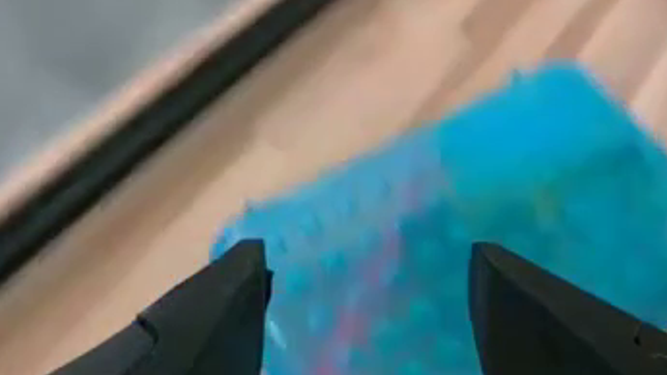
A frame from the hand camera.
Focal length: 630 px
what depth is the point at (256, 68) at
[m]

0.369 m.

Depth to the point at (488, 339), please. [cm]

9.7 cm.

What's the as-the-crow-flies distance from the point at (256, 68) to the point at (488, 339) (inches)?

11.7 in.

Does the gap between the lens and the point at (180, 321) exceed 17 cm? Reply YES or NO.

NO.

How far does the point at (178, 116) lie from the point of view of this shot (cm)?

34.2 cm.

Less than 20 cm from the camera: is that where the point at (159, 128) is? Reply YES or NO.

NO.

